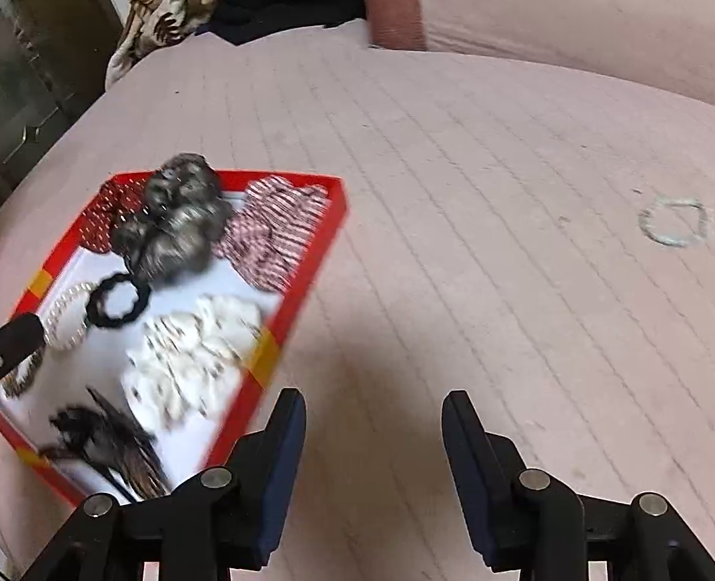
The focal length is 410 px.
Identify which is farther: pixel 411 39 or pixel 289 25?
pixel 289 25

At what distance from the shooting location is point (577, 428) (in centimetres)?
18.1

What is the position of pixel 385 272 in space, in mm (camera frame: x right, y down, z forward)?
(18, -11, 261)

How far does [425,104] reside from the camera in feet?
1.219

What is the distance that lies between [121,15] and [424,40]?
988mm

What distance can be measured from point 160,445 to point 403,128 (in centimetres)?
31.8

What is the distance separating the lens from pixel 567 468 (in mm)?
170

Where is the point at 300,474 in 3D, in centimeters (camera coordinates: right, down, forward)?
(-3.0, 9.5, 19.5)

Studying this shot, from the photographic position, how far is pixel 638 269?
223mm

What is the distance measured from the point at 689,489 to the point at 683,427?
36 millimetres

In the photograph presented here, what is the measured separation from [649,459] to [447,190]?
0.744 feet

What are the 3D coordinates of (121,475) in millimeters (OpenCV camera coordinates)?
(-126, 97, 175)

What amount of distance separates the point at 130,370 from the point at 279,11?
604mm

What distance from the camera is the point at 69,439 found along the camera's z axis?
0.608 feet

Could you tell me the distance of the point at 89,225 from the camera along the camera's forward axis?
12.10 inches

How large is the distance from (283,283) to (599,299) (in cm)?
19.6

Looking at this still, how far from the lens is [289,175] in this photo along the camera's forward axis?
293mm

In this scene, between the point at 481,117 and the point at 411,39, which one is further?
the point at 411,39

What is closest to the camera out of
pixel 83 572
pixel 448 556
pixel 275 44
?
pixel 83 572

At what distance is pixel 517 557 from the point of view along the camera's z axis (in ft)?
0.204

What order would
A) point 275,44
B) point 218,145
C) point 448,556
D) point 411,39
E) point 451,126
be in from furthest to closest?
point 275,44, point 411,39, point 218,145, point 451,126, point 448,556

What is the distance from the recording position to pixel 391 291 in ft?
0.826

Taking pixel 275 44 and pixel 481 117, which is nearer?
pixel 481 117
